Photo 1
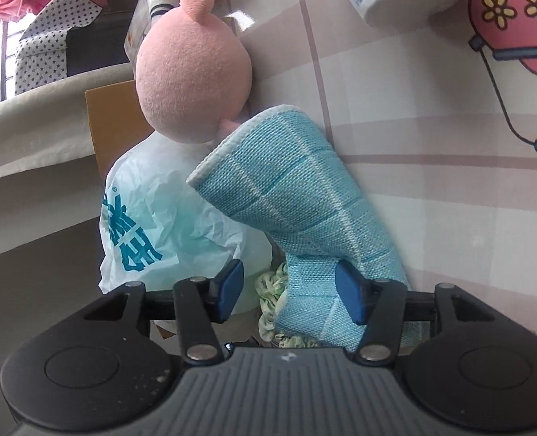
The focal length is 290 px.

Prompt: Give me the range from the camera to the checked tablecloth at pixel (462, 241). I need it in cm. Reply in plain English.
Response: Maybe 11.0cm.

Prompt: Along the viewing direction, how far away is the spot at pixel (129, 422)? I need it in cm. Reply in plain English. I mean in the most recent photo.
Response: Looks like 3.7cm.

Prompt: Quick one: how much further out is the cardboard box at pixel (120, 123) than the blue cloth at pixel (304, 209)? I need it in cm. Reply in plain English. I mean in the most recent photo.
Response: The cardboard box at pixel (120, 123) sits 20.1cm further back.

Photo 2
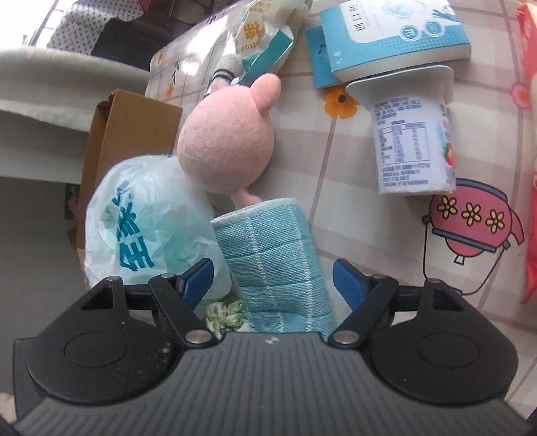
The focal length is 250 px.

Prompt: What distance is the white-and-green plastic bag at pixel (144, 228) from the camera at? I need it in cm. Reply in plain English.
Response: 18.2cm from the camera.

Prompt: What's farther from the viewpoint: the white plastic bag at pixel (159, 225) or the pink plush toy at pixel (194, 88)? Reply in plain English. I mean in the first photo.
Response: Farther: the white plastic bag

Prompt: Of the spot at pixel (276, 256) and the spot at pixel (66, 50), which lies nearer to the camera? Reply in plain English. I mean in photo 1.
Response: Going with the spot at pixel (276, 256).

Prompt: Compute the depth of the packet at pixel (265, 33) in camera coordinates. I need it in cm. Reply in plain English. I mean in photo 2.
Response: It's 16.5cm away.

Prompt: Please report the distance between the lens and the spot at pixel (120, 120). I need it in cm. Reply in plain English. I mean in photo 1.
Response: 32.4cm from the camera.

